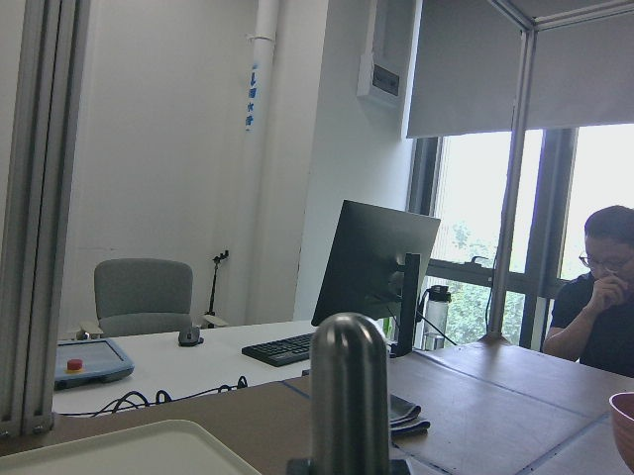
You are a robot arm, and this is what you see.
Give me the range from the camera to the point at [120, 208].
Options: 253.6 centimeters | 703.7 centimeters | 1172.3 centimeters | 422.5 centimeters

253.6 centimeters

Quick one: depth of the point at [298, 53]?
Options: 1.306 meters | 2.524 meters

2.524 meters

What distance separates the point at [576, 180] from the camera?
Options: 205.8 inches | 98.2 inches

98.2 inches

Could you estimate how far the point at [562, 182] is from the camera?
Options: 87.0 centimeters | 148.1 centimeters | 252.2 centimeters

252.2 centimeters

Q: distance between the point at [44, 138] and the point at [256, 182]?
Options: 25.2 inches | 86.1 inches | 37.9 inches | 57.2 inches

86.1 inches

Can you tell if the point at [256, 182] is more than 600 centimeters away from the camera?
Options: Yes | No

No

